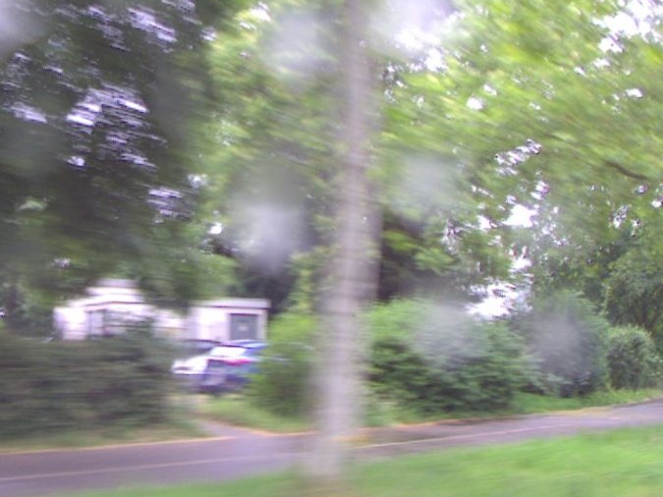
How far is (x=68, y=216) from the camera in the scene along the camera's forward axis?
1571 centimetres

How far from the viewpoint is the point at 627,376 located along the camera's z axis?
42764 millimetres

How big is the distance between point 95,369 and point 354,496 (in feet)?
25.6

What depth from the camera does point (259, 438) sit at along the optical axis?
1650 cm

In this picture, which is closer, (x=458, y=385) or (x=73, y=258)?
(x=73, y=258)

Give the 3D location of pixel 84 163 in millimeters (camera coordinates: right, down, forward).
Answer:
(-4071, -1402, 16066)

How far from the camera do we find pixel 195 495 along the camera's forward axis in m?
9.16

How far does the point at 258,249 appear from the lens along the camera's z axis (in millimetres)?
36576

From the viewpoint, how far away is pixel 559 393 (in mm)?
33619

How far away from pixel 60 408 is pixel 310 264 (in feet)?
53.7

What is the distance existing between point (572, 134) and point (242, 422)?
24.7ft

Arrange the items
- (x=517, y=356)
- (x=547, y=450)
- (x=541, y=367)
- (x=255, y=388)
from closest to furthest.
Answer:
1. (x=547, y=450)
2. (x=255, y=388)
3. (x=517, y=356)
4. (x=541, y=367)

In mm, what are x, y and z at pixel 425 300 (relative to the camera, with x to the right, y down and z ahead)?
(2345, 1306, 26317)

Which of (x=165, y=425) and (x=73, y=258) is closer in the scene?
(x=165, y=425)

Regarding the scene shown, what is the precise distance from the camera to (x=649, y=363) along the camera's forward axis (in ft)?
148

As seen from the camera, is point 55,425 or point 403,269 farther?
point 403,269

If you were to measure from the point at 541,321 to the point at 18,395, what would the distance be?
23.1 m

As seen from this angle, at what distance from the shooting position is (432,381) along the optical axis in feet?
81.3

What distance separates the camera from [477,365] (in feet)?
82.8

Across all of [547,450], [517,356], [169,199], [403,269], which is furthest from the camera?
[403,269]

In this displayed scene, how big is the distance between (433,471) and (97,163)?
760cm

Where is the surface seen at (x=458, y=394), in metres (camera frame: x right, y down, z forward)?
(3.05, 3.50, 25.18)

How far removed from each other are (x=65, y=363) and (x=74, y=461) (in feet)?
11.7
